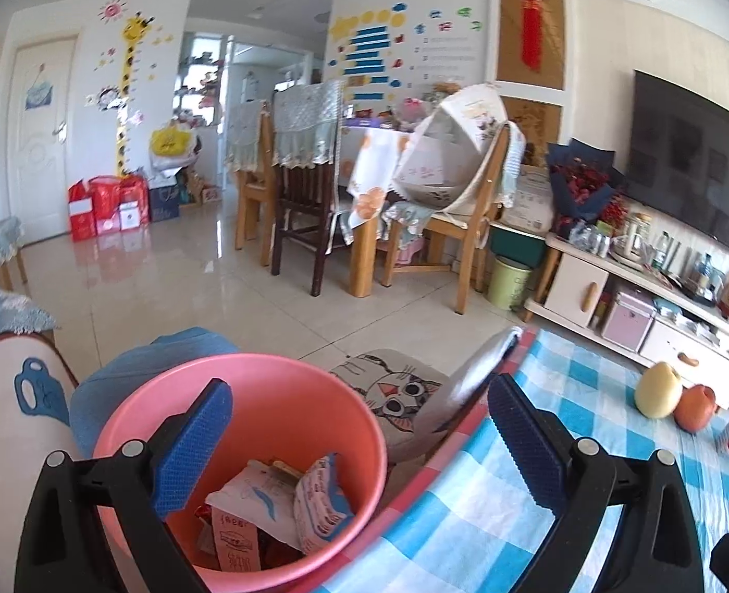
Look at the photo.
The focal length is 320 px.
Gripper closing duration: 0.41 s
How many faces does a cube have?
A cube has six faces.
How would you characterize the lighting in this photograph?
The room is brightly lit, with light reflecting off the glossy tiled floor.
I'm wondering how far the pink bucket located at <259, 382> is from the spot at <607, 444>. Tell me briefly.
approx 0.398 m
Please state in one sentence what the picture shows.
The picture shows a household living and dining area viewed from behind a two-fingered gripper.
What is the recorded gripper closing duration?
0.41 s
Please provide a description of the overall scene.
The scene is a bright home interior with a tiled floor, a dining area with covered chairs, and a low cabinet beneath a wall-mounted television. In the foreground, two black gripper fingers with blue pads extend over a round container holding discarded packaging and a table with a checkered cloth. Colorful decorations, including a giraffe, adorn the walls in the background.
